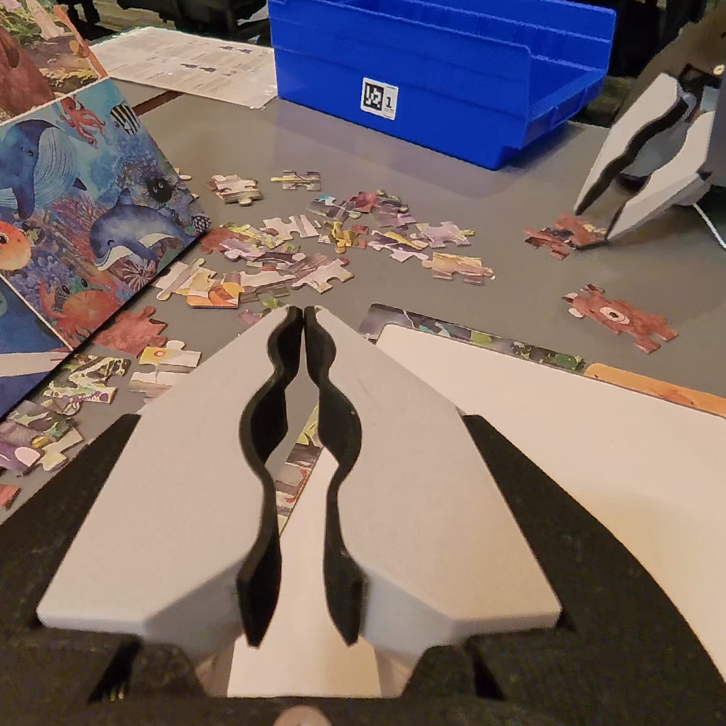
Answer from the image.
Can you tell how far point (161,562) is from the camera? roughly 6.8 centimetres
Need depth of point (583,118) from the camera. roughly 238.1 centimetres
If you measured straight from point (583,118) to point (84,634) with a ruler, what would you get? roughly 270.8 centimetres
